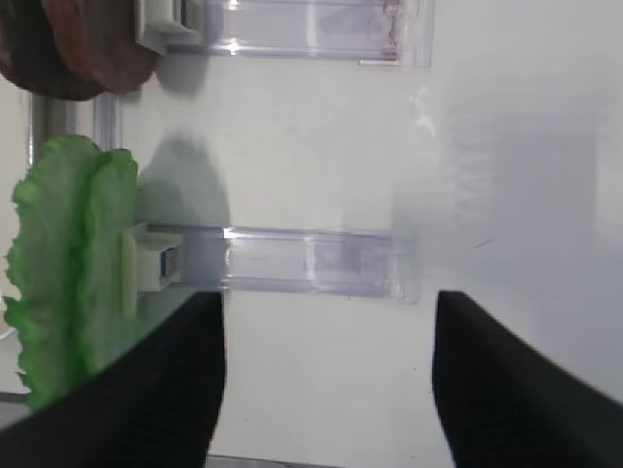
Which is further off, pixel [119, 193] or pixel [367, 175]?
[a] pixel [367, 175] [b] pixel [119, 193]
[a] pixel [367, 175]

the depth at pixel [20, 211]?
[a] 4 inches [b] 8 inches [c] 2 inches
[b] 8 inches

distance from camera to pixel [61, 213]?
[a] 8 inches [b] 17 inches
[a] 8 inches

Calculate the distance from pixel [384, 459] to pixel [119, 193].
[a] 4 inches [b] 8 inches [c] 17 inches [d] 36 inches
[b] 8 inches

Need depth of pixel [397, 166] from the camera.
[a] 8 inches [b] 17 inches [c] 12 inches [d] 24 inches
[c] 12 inches

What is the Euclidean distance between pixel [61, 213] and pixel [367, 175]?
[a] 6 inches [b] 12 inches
[a] 6 inches

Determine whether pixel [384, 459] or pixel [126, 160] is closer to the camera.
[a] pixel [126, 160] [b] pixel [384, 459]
[a] pixel [126, 160]

